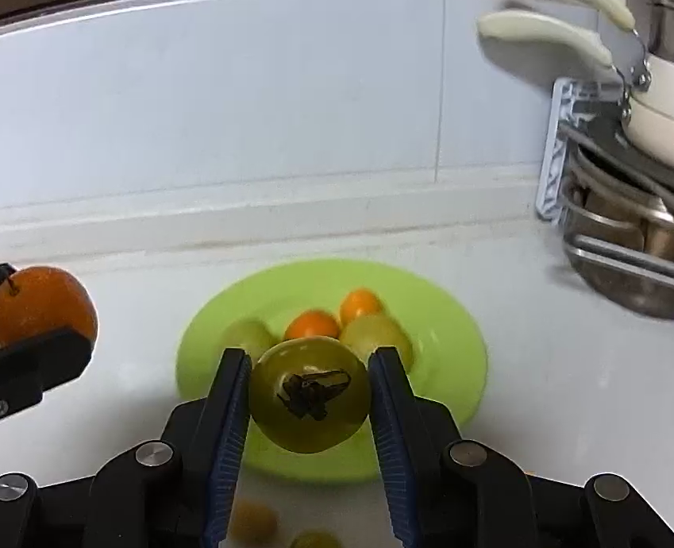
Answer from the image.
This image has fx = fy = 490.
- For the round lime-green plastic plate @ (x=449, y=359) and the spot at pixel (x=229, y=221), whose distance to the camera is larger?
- the spot at pixel (x=229, y=221)
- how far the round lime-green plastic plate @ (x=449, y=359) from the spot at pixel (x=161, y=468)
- 29.1 cm
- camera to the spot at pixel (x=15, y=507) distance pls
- 5.6 cm
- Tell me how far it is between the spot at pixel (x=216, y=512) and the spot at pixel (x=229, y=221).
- 42.6 cm
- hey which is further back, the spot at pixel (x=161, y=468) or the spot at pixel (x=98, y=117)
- the spot at pixel (x=98, y=117)
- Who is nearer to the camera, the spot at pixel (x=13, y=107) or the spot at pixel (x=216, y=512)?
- the spot at pixel (x=216, y=512)
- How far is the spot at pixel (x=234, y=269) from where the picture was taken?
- 46.0 cm
